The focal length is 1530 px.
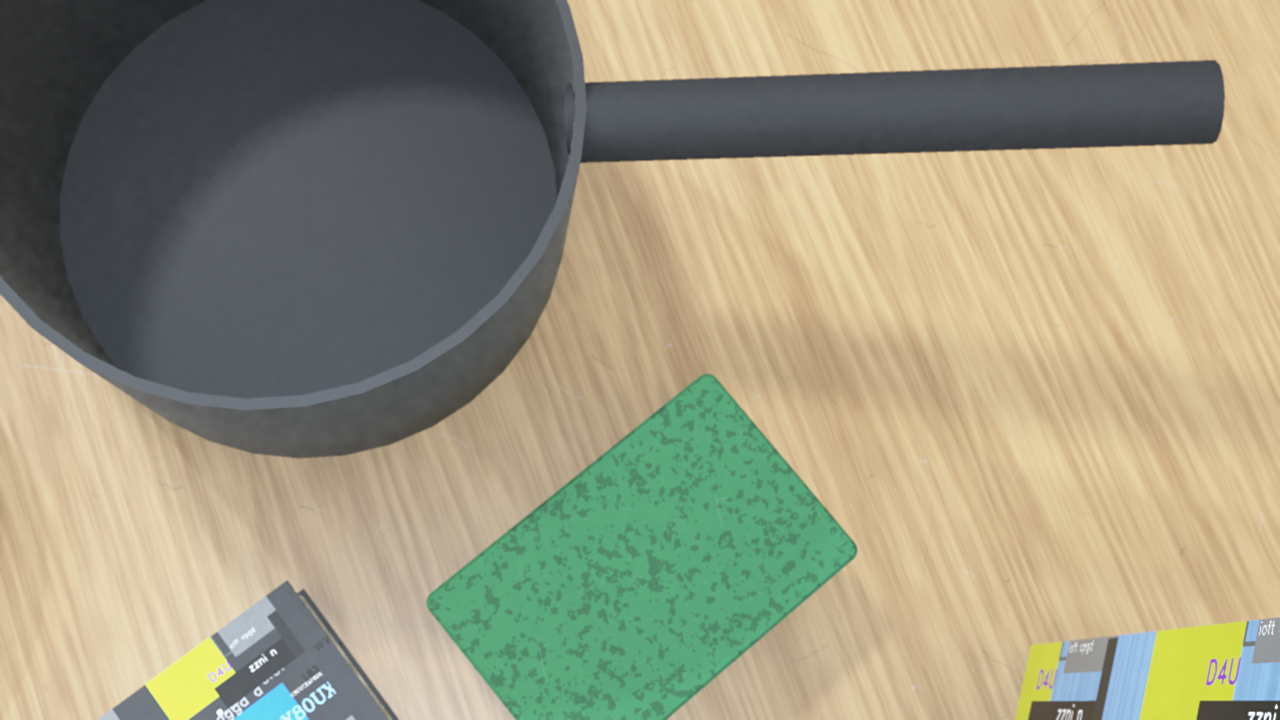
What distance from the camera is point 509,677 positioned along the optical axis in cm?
43.3

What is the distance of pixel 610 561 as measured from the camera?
0.442 metres

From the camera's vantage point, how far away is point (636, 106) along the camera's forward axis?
16.14 inches

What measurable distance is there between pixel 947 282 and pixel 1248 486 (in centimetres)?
11.9

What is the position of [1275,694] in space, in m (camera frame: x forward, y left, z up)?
(0.317, -0.132, -0.070)

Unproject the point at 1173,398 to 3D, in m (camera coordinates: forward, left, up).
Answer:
(0.506, -0.177, -0.013)

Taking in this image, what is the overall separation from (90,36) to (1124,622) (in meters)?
0.374

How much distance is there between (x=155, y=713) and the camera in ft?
1.398

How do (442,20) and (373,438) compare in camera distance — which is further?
(442,20)

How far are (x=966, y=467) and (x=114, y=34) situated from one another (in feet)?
1.004

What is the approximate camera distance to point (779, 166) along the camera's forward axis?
513 mm

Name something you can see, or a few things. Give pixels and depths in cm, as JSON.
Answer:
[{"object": "sponge", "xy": [645, 569], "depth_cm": 44.2}]

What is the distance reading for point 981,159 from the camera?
1.703ft

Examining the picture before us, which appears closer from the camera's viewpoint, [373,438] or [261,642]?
[261,642]

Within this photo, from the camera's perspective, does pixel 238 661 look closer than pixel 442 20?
Yes

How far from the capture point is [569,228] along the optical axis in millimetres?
502

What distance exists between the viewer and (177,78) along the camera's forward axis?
0.499 m

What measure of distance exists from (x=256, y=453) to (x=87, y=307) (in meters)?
0.071
